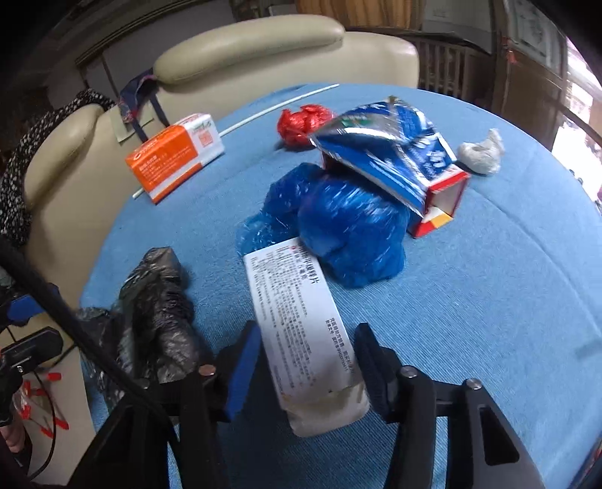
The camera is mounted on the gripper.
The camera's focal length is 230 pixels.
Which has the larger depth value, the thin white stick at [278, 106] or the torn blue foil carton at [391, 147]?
thin white stick
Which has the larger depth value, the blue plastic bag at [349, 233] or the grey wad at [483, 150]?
grey wad
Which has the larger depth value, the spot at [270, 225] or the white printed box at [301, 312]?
spot at [270, 225]
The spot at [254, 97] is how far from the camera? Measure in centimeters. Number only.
48.3
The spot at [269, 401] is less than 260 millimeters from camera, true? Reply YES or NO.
YES
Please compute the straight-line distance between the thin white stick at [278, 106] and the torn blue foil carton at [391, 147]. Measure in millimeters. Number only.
423
